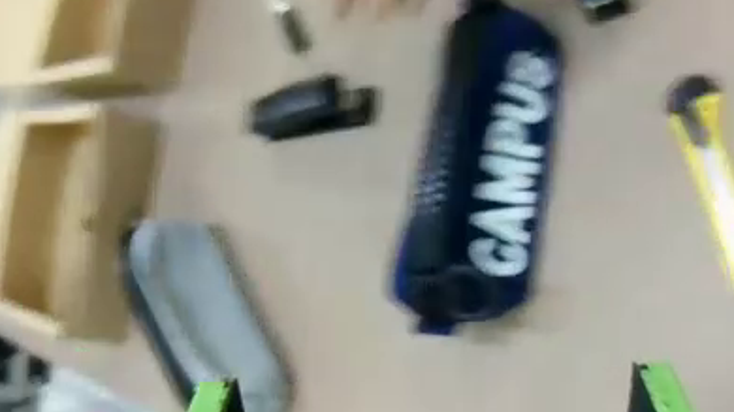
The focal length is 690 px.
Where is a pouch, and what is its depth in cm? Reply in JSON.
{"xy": [480, 175], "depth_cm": 42.9}
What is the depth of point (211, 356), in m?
0.534
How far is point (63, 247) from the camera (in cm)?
79.8
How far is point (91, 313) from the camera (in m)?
0.657
